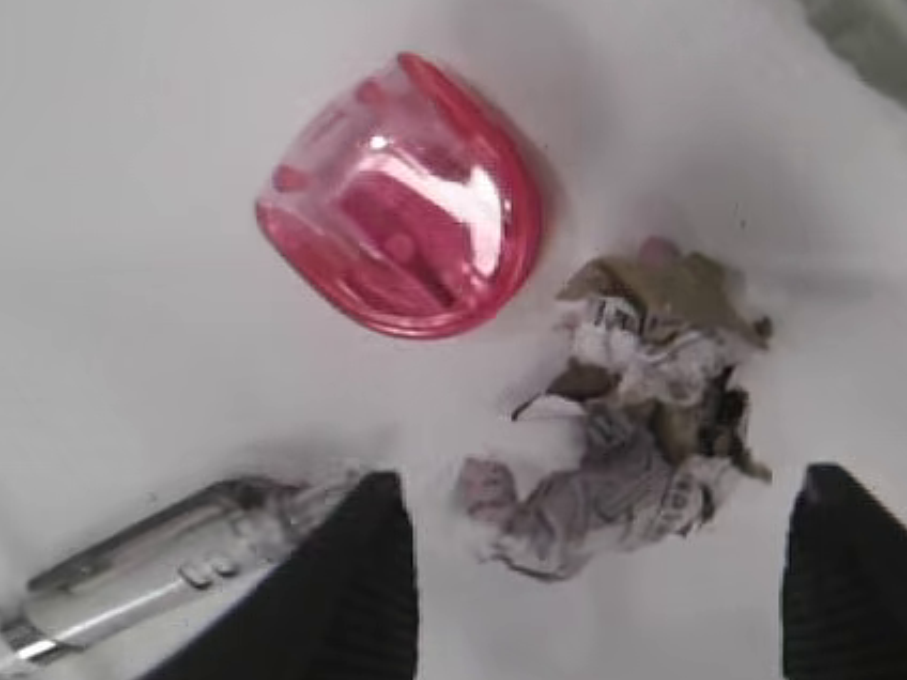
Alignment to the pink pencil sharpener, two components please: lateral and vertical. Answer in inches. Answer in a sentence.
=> The horizontal and vertical correction to target the pink pencil sharpener is 1.1 inches left and 0.8 inches up.
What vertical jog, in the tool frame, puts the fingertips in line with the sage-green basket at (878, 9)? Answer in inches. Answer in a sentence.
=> In the end effector's frame, the sage-green basket's up/down displacement from the approach line is 1.7 inches up.
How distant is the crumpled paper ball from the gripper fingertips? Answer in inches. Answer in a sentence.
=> The distance separating the crumpled paper ball from the fingertips is 1.5 inches.
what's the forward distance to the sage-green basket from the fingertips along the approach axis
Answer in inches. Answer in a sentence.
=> The gripper's remaining advance to be level with the sage-green basket is 2.6 inches.
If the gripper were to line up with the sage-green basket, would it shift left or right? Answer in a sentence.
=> In the photo, the sage-green basket is found to the right of the gripper.
